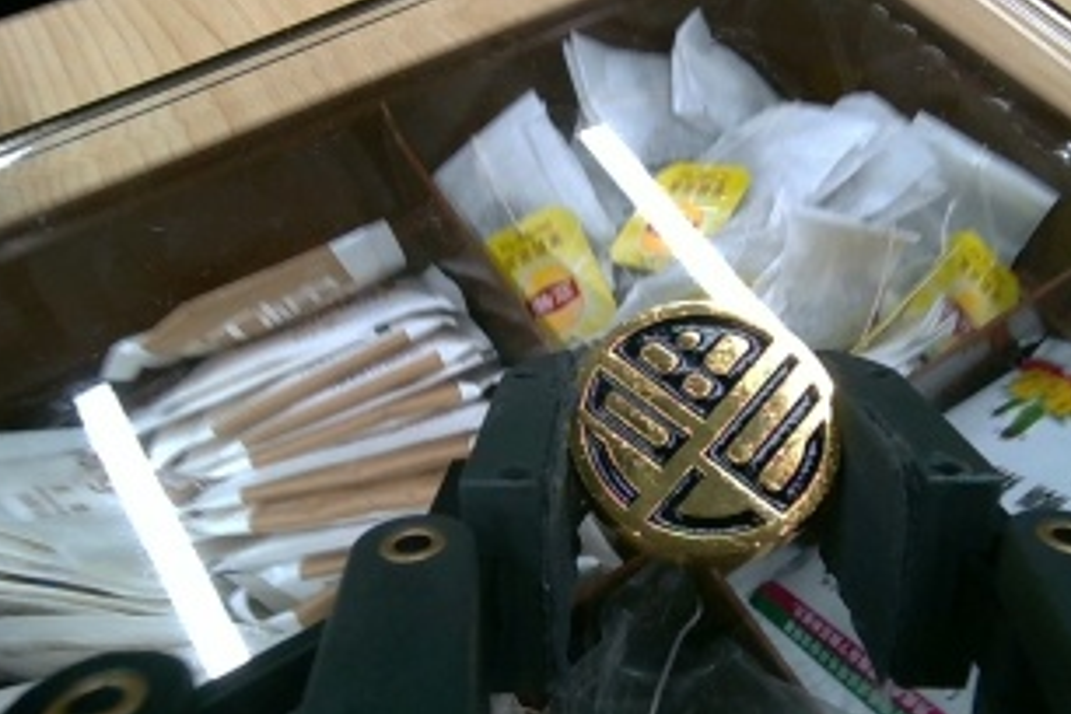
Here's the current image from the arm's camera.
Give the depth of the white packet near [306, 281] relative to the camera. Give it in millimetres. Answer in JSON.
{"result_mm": 165}

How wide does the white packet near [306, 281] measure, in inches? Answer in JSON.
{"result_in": 0.5}

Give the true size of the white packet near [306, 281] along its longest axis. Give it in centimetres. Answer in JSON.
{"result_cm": 6.4}

